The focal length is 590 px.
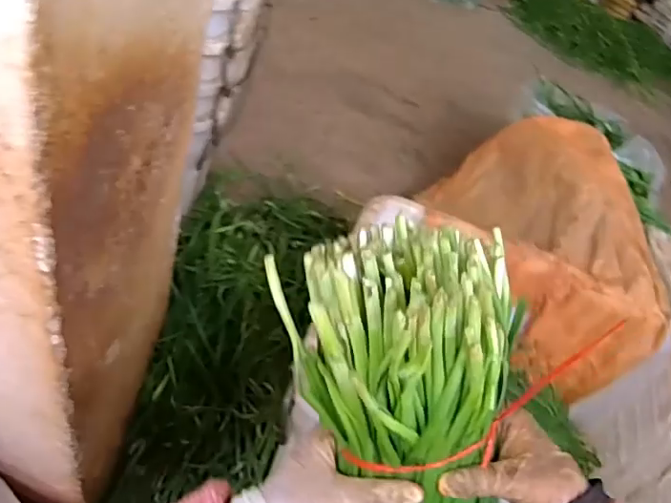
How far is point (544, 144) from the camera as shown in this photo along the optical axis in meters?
1.258

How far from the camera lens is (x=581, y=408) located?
3.721 feet

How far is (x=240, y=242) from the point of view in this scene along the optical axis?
3.743ft

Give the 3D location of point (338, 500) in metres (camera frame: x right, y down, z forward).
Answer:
(0.006, 0.150, 0.333)

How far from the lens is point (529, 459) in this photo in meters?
0.347

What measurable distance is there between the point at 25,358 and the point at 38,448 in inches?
8.62

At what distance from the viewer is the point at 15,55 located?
0.264 metres

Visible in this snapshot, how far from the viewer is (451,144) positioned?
1.869 metres

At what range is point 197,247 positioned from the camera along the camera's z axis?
3.592 feet

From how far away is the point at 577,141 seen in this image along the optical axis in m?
1.250

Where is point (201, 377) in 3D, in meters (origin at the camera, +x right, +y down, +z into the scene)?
(-0.232, 0.226, 1.005)

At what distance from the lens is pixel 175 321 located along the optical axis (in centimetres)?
101.0

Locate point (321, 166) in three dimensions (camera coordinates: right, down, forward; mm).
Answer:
(-36, -227, 1570)
